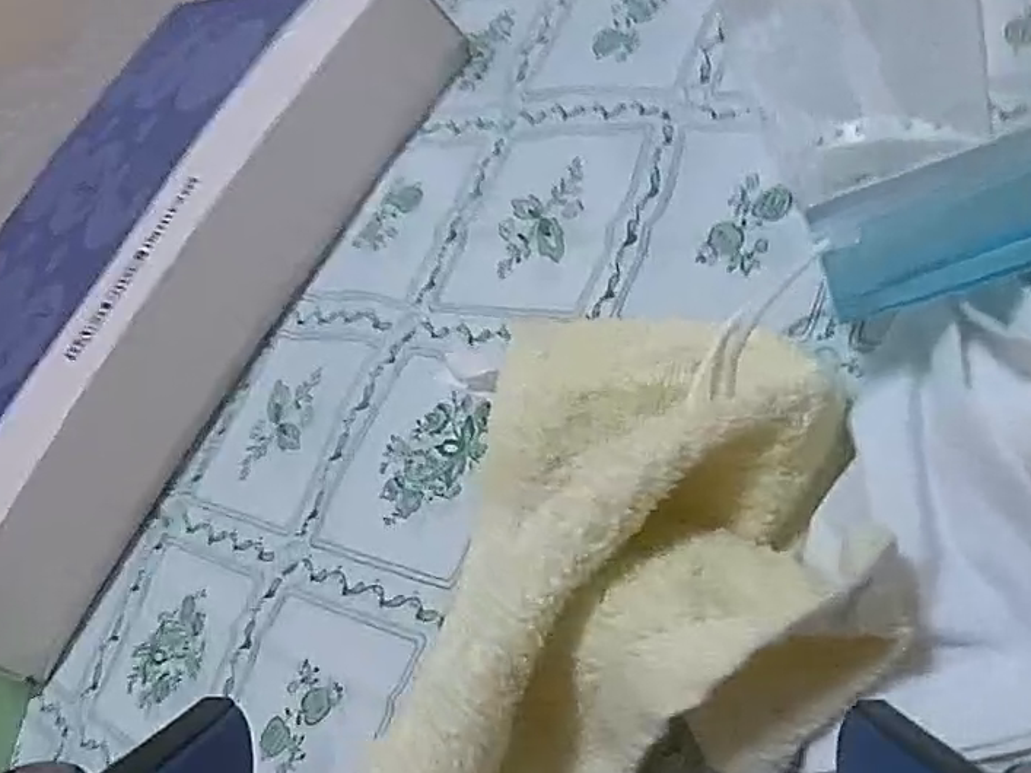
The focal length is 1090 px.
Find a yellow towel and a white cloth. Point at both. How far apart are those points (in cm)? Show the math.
Yellow towel: pixel (651, 579), depth ~ 23.0 cm
White cloth: pixel (1030, 521), depth ~ 21.7 cm
Offset in the image plane ~ 8.2 cm
Depth offset = 23.0 - 21.7 = 1.3 cm
Distance = sqrt(offset in the image plane**2 + depth offset**2) = sqrt(8.2**2 + 1.3**2) = 8.3 cm
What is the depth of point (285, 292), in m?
0.454
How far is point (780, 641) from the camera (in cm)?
21.1
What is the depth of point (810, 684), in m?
0.227
